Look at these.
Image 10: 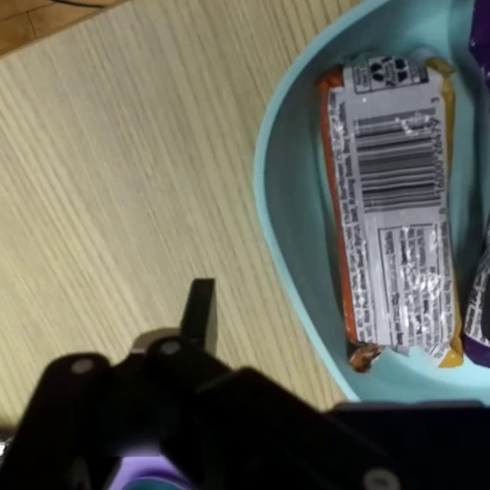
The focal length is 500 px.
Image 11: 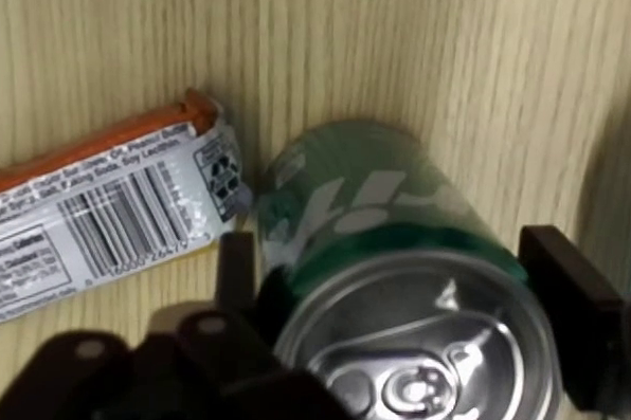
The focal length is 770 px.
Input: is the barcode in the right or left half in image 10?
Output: right
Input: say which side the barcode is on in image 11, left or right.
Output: left
